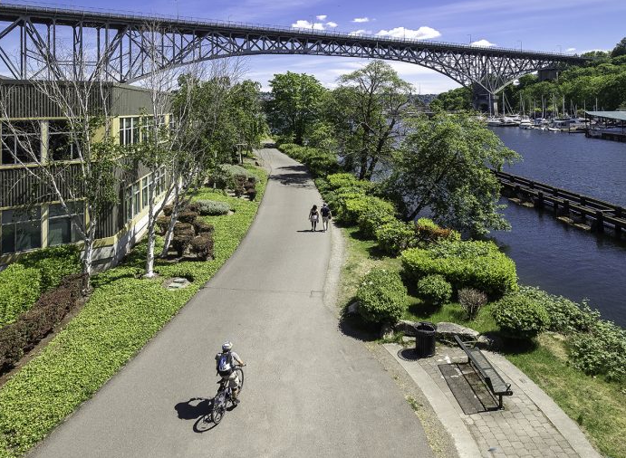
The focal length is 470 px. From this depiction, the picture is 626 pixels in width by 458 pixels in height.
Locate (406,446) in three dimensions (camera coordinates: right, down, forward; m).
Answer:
(1.88, 4.38, 9.47)

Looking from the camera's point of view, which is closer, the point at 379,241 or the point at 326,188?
the point at 379,241

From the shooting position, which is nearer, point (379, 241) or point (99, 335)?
point (99, 335)

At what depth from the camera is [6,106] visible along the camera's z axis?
1716cm

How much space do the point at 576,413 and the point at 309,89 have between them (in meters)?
61.2

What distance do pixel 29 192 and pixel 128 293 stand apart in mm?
5919

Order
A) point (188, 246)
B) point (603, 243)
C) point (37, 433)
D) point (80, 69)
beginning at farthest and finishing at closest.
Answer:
point (603, 243) > point (188, 246) > point (80, 69) > point (37, 433)

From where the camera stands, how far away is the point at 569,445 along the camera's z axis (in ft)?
30.6

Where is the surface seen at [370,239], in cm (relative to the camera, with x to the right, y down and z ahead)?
(309, 56, 2547)

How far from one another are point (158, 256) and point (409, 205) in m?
17.6

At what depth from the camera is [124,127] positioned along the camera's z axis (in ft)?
71.4

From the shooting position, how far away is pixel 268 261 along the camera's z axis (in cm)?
2156

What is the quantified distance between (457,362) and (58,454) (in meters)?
9.58

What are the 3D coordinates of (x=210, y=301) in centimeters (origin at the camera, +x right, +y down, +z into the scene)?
(-367, 262, 1689)

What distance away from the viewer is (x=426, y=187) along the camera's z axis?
30632 mm

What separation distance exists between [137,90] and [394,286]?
16.2 meters

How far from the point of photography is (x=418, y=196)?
103ft

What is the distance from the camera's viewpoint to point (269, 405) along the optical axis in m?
10.9

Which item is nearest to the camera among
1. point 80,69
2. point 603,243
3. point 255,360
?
point 255,360

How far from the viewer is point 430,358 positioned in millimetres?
12980

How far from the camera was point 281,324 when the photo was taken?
594 inches

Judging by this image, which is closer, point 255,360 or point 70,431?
point 70,431

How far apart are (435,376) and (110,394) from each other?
315 inches
